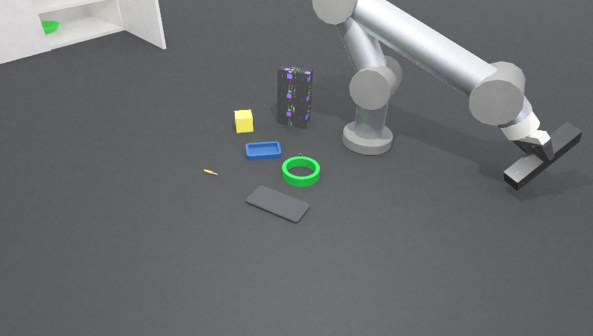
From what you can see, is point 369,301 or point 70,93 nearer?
point 369,301

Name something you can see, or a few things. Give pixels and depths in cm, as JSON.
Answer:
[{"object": "cube", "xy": [244, 121], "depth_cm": 112.8}, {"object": "tray", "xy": [263, 150], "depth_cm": 107.2}, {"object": "box", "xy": [538, 159], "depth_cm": 90.4}]

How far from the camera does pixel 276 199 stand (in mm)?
906

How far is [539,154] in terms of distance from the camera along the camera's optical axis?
0.909m

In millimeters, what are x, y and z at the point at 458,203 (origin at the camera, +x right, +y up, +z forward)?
(382, -85, 926)

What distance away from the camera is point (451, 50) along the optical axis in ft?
2.835

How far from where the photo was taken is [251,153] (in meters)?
1.062

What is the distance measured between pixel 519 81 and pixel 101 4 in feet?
6.063

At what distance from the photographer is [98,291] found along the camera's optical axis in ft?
2.312

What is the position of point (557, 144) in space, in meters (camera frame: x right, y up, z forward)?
(0.600, 0.053, 0.901)

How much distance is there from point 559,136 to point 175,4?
2.066 meters

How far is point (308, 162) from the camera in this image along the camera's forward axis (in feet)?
3.319

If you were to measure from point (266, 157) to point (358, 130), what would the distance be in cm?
26.5

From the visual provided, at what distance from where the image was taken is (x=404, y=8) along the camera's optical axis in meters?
2.295

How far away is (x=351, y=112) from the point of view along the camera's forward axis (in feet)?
4.155

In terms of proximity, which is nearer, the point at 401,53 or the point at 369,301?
the point at 369,301

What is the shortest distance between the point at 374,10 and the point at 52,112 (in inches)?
39.88
